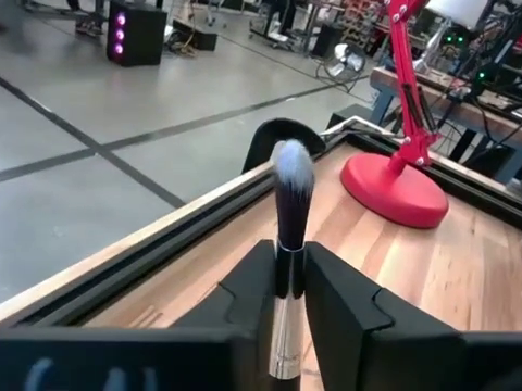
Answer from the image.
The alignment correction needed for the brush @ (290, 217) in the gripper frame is 2 mm to the left and 18 mm up.
